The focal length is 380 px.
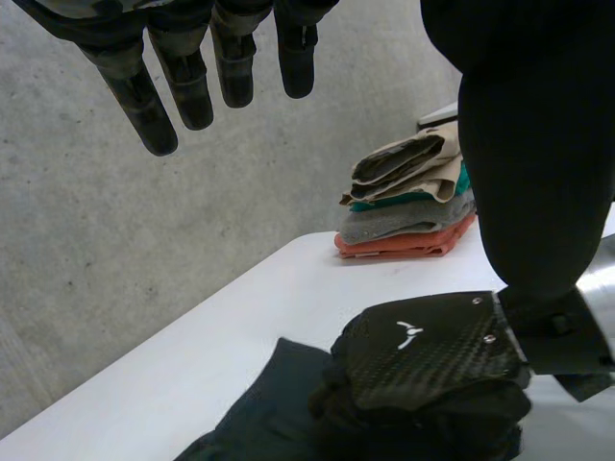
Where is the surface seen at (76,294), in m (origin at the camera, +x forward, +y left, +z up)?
(0.602, 0.373, -0.098)

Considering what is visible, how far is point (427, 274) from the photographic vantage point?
0.569 m

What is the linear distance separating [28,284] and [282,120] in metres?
0.692

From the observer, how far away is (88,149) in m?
0.631

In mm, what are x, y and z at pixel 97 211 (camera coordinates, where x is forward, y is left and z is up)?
(635, 357, 37)

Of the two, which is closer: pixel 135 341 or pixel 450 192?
pixel 450 192

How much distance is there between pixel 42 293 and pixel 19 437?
0.195 metres

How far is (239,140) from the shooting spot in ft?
2.927

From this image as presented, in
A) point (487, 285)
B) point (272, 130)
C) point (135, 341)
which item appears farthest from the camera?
point (272, 130)

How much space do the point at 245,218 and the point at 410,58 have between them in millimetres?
1284

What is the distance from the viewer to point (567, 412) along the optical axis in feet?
0.937

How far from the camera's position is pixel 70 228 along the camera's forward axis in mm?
602

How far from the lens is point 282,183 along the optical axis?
998mm

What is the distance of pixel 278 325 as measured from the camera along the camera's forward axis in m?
0.566

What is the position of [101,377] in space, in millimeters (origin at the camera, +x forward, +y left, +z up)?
(594, 329, -229)

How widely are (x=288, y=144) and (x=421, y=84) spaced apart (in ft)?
3.541

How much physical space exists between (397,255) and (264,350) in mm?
287

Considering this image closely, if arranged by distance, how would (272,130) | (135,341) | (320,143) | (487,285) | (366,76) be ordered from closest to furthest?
(487,285) → (135,341) → (272,130) → (320,143) → (366,76)

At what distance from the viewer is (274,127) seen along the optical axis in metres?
0.987

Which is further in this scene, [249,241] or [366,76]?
[366,76]

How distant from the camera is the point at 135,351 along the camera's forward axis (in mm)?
651

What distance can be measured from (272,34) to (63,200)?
0.696 m

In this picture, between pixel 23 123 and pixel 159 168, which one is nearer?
pixel 23 123
